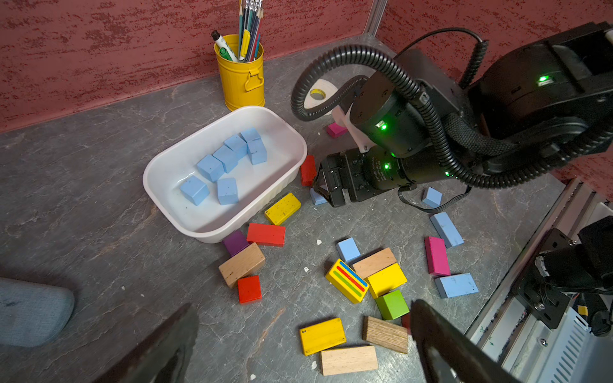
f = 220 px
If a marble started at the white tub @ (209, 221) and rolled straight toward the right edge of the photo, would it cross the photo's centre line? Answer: Yes.
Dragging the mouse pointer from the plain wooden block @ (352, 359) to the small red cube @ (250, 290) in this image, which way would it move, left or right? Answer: Left.
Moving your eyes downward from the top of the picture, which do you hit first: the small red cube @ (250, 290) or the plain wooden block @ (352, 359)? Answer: The small red cube.
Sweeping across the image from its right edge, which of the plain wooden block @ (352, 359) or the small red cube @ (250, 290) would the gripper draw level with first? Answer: The plain wooden block.
